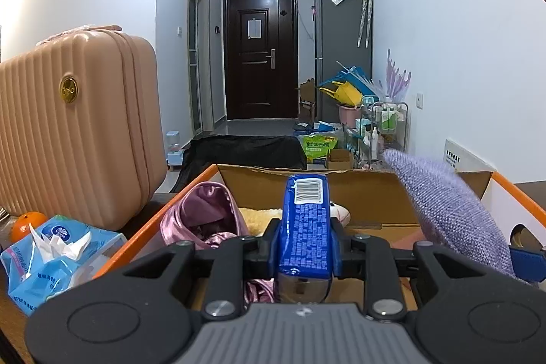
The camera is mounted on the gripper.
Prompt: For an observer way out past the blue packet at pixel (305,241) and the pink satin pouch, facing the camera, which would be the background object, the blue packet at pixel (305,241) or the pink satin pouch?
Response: The blue packet.

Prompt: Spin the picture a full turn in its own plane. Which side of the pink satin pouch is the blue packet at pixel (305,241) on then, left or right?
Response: Right.

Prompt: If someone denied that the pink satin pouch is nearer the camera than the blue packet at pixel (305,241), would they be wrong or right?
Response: Right.

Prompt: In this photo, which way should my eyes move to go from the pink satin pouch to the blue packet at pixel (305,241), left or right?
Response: Right.

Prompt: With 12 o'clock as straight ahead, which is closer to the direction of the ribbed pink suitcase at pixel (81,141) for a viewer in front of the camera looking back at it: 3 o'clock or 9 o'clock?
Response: 3 o'clock.

